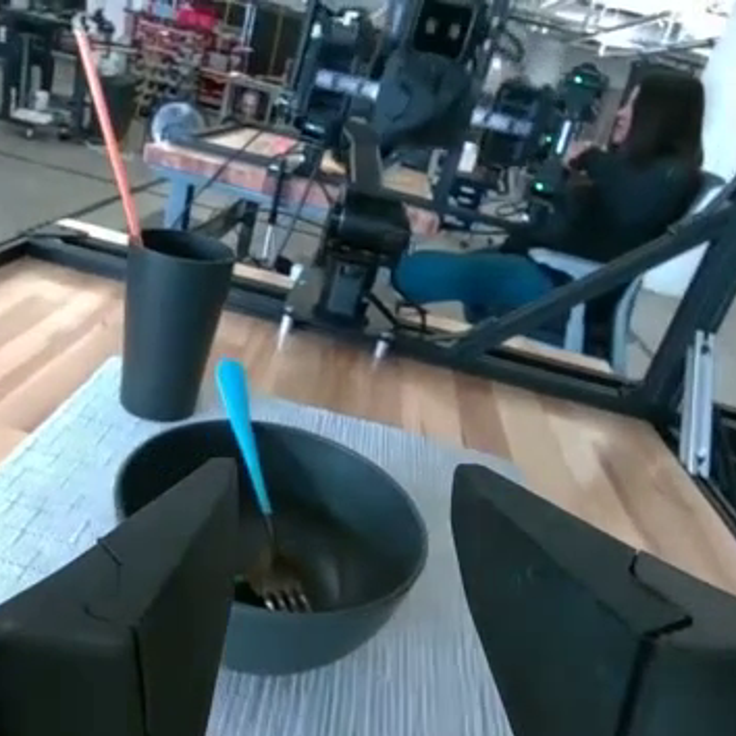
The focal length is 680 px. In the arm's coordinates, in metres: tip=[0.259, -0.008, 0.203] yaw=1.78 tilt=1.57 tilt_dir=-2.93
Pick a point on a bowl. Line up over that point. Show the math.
Bowl: pixel (277, 545)
Going straight down, the gripper lands: below the image
Gap right in the image ≈ 0.016 m
Gap up in the image ≈ 0.231 m
Image right, in the arm's axes = (cos(yaw), sin(yaw)) = (cos(1.78), sin(1.78)) = (-0.208, 0.978)
Image up, in the arm's axes = (-sin(yaw), cos(yaw)) = (-0.978, -0.208)
Move = gap right × image right + gap up × image up = 0.016 × (-0.208, 0.978) + 0.231 × (-0.978, -0.208) = (-0.229, -0.032) m
Target = tip + move = (0.259, -0.008) + (-0.229, -0.032) = (0.030, -0.040) m
Length of the move = √((-0.229)² + (-0.032)²) = 0.231 m
Lined up already (within 0.02 m)? 0.231 ≥ 0.02, so no
